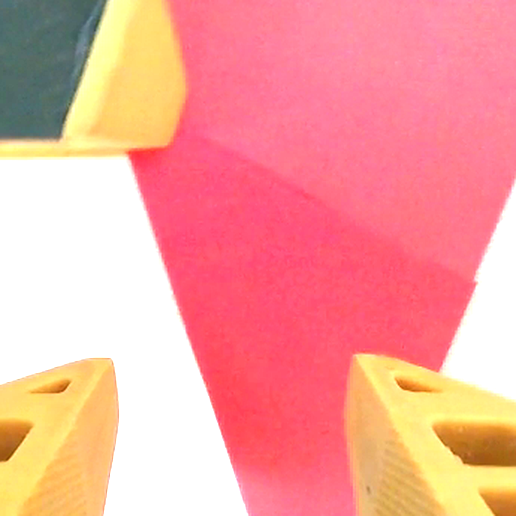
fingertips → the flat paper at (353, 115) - 83 mm
